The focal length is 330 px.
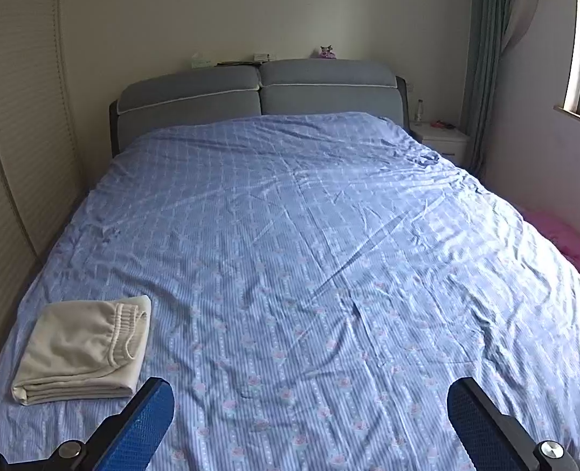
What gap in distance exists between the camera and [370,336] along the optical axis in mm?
593

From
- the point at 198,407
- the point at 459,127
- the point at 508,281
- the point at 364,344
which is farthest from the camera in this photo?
the point at 459,127

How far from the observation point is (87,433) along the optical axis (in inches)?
16.76

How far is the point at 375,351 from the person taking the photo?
565 mm

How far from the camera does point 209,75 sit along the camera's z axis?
5.975ft

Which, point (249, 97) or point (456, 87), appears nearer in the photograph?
point (249, 97)

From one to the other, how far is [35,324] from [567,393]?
1178mm

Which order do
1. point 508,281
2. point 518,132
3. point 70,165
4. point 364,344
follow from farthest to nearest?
point 70,165, point 518,132, point 508,281, point 364,344

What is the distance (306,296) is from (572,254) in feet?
4.851

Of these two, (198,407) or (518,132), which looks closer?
(198,407)

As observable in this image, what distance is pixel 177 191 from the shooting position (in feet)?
3.840

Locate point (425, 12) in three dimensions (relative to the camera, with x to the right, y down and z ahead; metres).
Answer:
(0.909, -1.650, 1.837)

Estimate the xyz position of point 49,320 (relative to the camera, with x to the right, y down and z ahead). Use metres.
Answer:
(-0.564, 0.169, 0.603)

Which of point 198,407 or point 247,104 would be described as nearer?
point 198,407

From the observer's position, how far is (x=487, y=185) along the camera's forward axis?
2.117 metres

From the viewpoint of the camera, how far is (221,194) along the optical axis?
1.112m

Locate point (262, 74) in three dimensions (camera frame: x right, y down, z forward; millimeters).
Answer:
(-181, -1002, 1881)

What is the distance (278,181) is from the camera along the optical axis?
1177 mm

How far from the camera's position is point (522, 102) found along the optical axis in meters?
1.633

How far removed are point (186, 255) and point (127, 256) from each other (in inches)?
7.23

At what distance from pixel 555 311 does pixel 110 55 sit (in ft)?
8.598

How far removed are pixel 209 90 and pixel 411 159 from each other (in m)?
1.211

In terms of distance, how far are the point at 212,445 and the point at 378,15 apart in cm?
246.2
